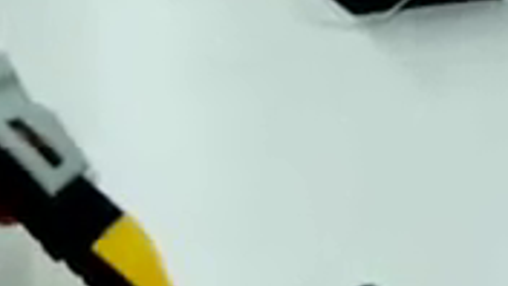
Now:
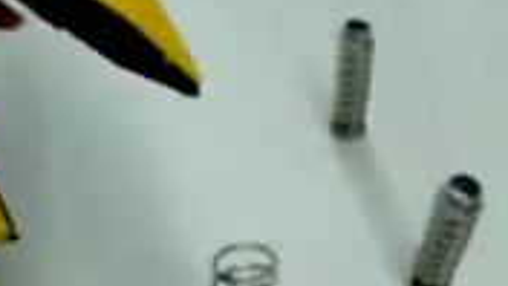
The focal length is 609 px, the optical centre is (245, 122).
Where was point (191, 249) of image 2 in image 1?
out of view
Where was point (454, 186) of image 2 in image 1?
out of view
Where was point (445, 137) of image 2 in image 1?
out of view
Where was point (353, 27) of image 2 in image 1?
out of view
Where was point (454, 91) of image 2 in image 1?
out of view
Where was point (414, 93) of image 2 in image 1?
out of view
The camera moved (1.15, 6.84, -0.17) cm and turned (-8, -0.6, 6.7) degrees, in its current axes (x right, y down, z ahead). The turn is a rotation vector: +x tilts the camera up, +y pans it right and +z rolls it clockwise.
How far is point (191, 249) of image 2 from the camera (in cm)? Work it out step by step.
Same point in image 1: out of view, so can't triangulate
Estimated depth ≈ 23.4 cm
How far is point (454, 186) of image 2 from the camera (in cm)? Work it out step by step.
Same point in image 1: out of view, so can't triangulate
Estimated depth ≈ 18.0 cm
